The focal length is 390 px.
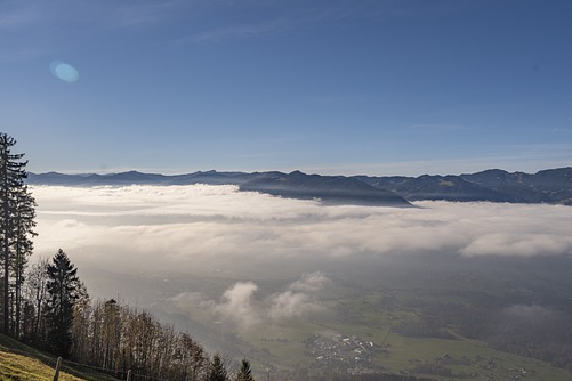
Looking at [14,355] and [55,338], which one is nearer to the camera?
[14,355]

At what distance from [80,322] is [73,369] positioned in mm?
22147

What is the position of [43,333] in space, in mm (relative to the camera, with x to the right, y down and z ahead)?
(-33716, 20085, 57520)

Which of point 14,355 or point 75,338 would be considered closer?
point 14,355

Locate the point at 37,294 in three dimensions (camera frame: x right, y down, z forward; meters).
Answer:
(-38.34, 16.16, 63.58)

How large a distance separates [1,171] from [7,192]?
2.54m

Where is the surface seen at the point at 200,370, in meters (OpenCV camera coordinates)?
(-14.03, 30.10, 66.51)

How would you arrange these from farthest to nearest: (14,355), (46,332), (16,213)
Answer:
(46,332), (16,213), (14,355)

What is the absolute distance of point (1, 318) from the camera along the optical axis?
58581 mm

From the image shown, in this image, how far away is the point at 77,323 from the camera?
63958 millimetres

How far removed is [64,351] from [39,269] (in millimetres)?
19460

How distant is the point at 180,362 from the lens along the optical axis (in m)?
63.9

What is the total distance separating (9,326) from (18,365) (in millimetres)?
33352

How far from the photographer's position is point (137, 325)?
205ft

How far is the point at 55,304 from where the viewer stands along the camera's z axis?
2219 inches

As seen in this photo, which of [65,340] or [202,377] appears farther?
[202,377]

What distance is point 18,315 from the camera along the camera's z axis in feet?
182

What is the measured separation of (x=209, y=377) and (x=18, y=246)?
97.0 ft

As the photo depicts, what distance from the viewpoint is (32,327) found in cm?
5917

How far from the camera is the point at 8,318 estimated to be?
55833 millimetres

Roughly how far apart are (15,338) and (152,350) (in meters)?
18.1

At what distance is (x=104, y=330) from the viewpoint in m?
61.5

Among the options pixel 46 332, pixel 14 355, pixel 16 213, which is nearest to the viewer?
pixel 14 355
